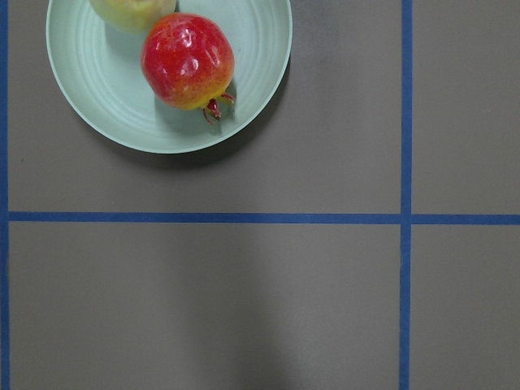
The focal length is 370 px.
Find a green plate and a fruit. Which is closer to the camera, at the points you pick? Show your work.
Green plate: at (94, 57), depth ≈ 36.4 cm
Fruit: at (187, 56), depth ≈ 30.0 cm
Depths: 30.0 < 36.4
Closer to the camera: fruit
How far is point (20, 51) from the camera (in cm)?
38.0
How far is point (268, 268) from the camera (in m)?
0.37
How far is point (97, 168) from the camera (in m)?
0.38
